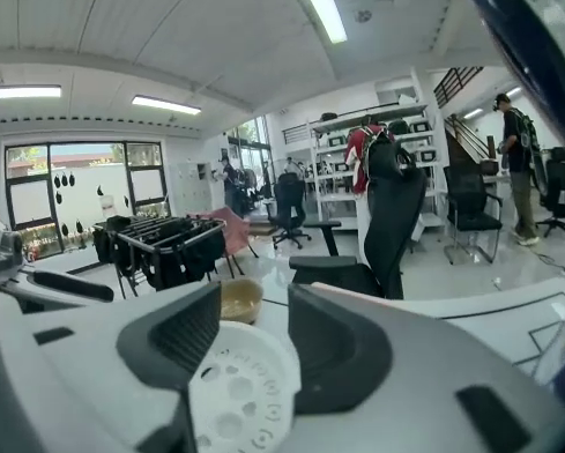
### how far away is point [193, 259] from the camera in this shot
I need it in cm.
Around 68.1 centimeters

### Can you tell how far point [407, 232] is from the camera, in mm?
Around 605 millimeters

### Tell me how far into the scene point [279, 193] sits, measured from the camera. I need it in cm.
Around 247.3 centimeters

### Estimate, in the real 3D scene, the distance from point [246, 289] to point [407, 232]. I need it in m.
Around 0.600 meters

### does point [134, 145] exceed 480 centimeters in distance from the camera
No

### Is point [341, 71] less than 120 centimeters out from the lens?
No

